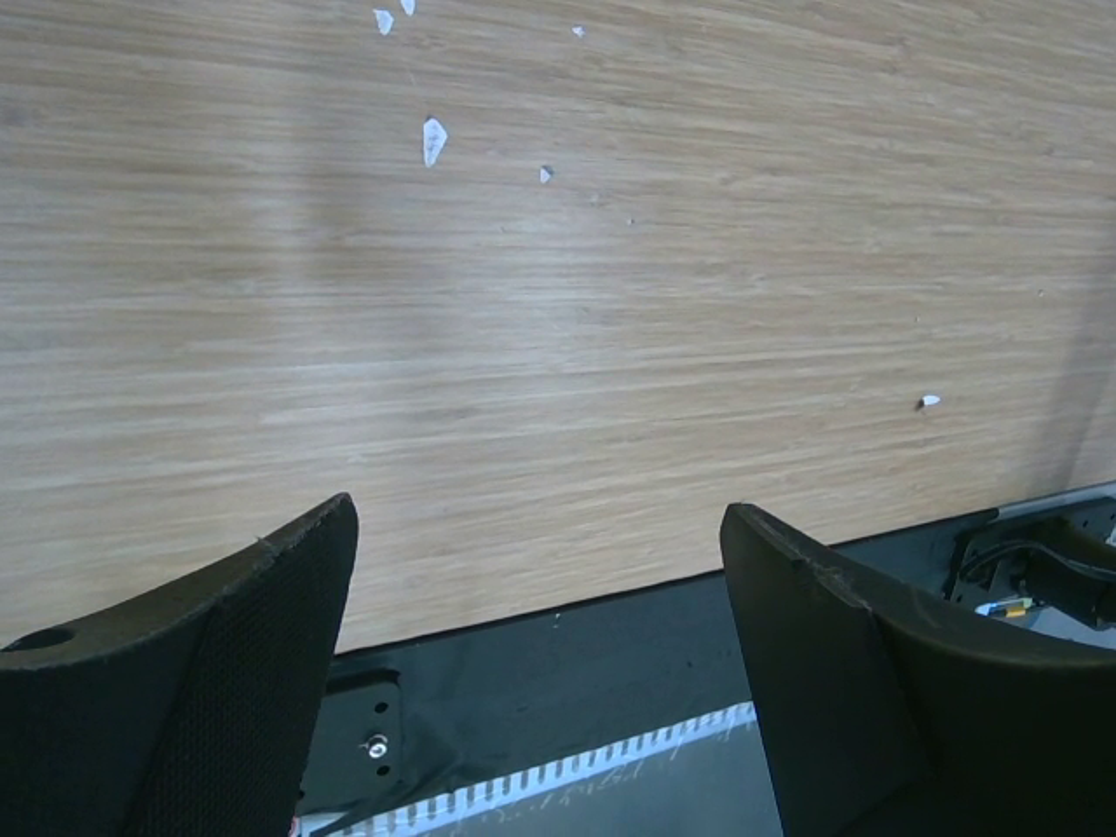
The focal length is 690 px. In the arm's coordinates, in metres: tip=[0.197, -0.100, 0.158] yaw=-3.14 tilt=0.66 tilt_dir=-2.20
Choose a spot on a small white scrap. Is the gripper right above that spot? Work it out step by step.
Small white scrap: at (436, 135)
Spot straight below the gripper: (393, 349)
Gap right in the picture ≈ 0.021 m
Gap up in the picture ≈ 0.080 m
Picture right, in the arm's axes = (cos(yaw), sin(yaw)) = (cos(-3.14), sin(-3.14)) = (-1.000, -0.002)
Picture up, in the arm's axes = (-sin(yaw), cos(yaw)) = (0.002, -1.000)
Move = gap right × picture right + gap up × picture up = 0.021 × (-1.000, -0.002) + 0.080 × (0.002, -1.000) = (-0.021, -0.080) m
Goal = tip + move = (0.197, -0.100) + (-0.021, -0.080) = (0.176, -0.180) m
Length of the move = √((-0.021)² + (-0.080)²) = 0.083 m
Lined up (within 0.02 m)? 0.083 ≥ 0.02, so no
